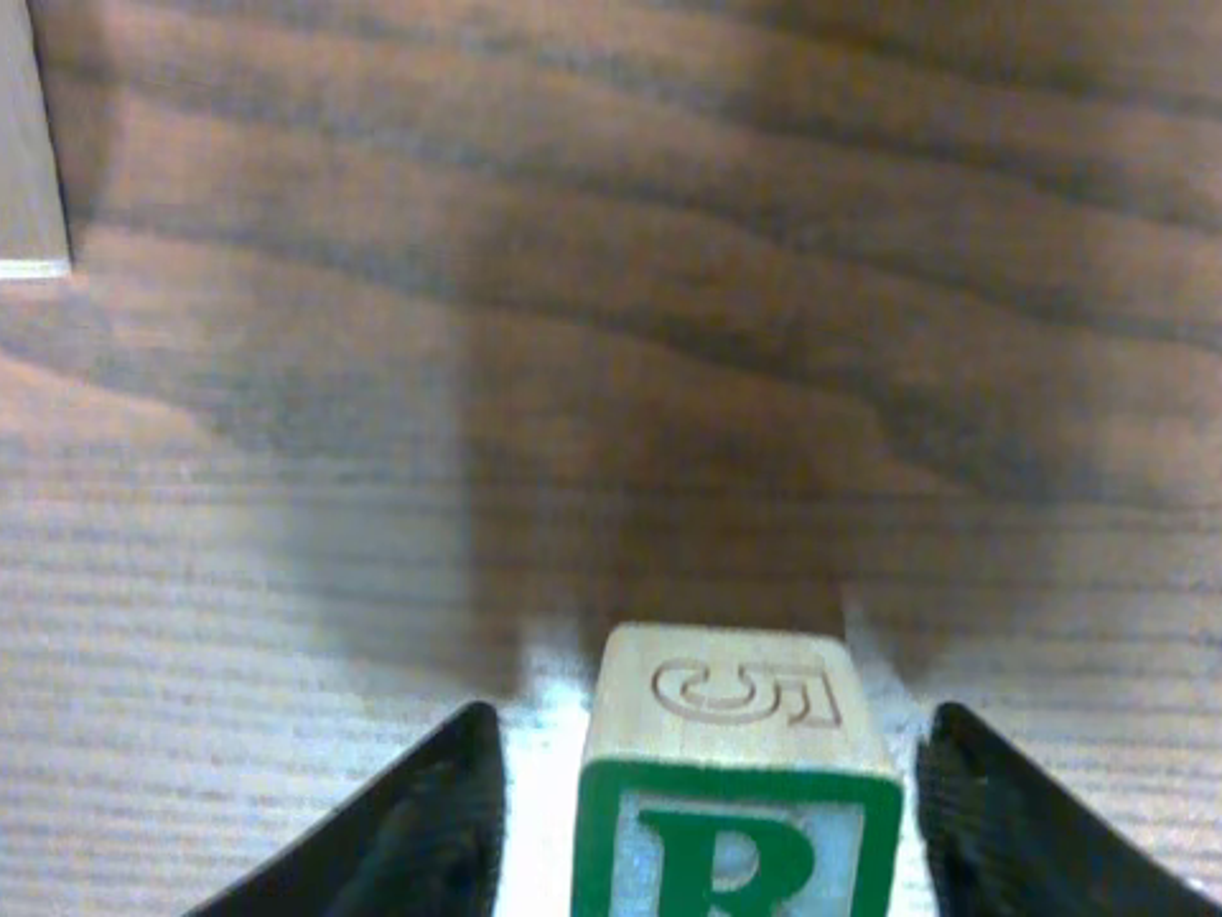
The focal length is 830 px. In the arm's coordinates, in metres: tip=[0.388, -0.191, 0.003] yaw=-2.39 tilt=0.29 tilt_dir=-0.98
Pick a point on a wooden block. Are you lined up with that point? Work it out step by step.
Wooden block: at (742, 793)
Where the gripper would land: (698, 752)
Offset right in the image ≈ 0.003 m
Offset up in the image ≈ 0.007 m, ignoring height (the point only appears below the landing spot because of the viewpoint)
Image right, in the arm's axes = (cos(yaw), sin(yaw)) = (cos(-2.39), sin(-2.39)) = (-0.731, -0.683)
Image up, in the arm's axes = (-sin(yaw), cos(yaw)) = (0.683, -0.731)
Move = offset right · image right + offset up · image up = 0.003 · (-0.731, -0.683) + 0.007 · (0.683, -0.731) = (0.003, -0.007) m
Goal = tip + move = (0.388, -0.191) + (0.003, -0.007) = (0.391, -0.198) m
Distance to move = √(0.003² + (-0.007)²) = 0.008 m
Lined up (within 0.02 m)? 0.008 < 0.02, so yes
